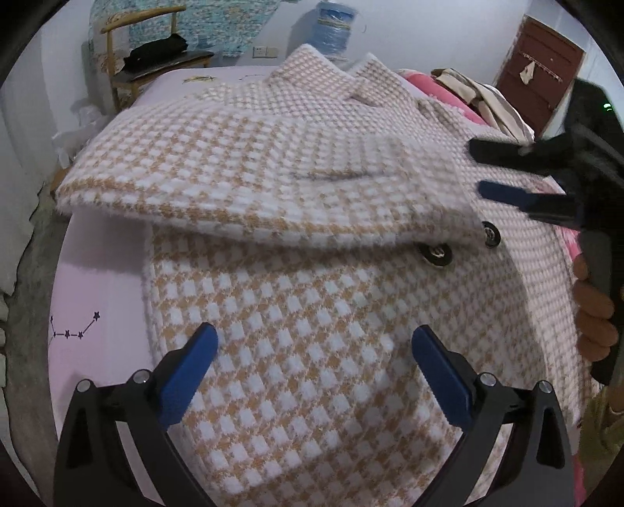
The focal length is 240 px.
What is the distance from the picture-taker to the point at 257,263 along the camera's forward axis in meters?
0.133

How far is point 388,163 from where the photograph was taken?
0.172 meters

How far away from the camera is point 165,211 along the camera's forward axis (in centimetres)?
9.8

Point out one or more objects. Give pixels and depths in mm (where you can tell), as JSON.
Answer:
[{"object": "lilac bedsheet", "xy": [101, 296]}, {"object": "water jug", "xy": [333, 29]}, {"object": "wooden chair", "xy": [144, 17]}, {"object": "tan-and-white checked coat", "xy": [296, 311], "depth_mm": 121}, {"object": "brown door", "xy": [541, 66]}]

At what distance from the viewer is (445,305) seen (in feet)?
0.451

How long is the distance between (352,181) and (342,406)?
142mm

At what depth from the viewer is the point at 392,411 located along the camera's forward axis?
9.2cm

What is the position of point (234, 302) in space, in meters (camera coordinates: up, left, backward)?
(-0.020, 0.040, -0.119)

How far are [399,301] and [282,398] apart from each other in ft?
0.272

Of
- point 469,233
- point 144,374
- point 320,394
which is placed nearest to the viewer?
point 144,374

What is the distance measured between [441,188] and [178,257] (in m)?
0.192

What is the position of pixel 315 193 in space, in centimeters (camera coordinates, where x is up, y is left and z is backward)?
(4.6, -0.2, -15.3)

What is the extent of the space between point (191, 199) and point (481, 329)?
0.191m

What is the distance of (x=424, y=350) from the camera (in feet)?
0.312

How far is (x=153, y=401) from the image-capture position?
5.6 cm

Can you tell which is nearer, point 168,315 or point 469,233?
point 168,315

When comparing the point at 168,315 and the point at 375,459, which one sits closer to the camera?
the point at 375,459

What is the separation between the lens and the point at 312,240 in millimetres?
125
